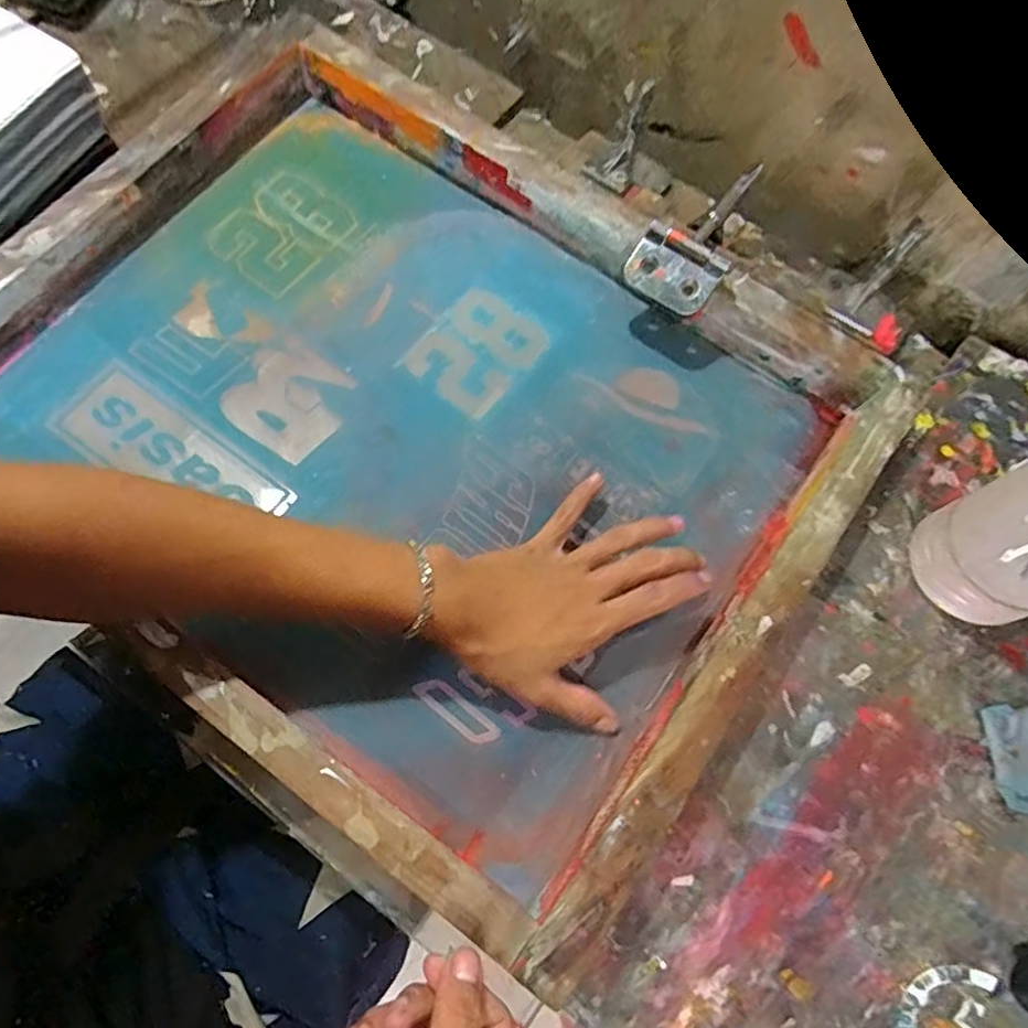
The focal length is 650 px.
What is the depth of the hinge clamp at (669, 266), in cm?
43.4
